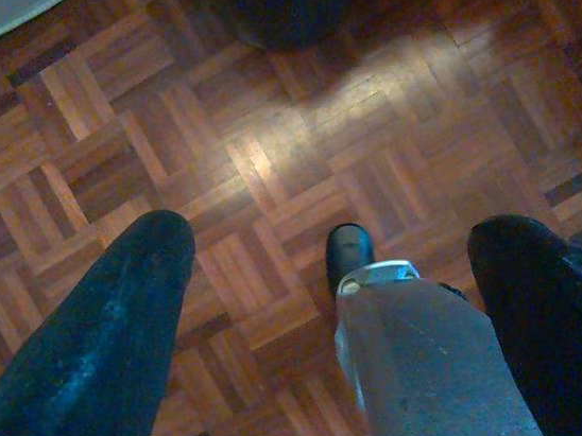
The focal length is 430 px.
In this photo, of point (34, 51) and point (117, 251), the more distant one is point (34, 51).
The real-world distance between point (480, 163) and point (117, 251) is approximately 0.608m.
Taking depth into account, point (566, 68) and point (135, 213) are 0.653m apart.
By my estimate, point (493, 59) is 0.591m from the camera.
Seen from the camera, point (566, 385) lies at a depth of 0.068m.
The distance separating point (493, 59) and point (34, 51) is roughly 0.677m.
In camera coordinates, point (135, 213) has a depth of 0.655m.
The distance from the camera to point (566, 68) is 0.582m.
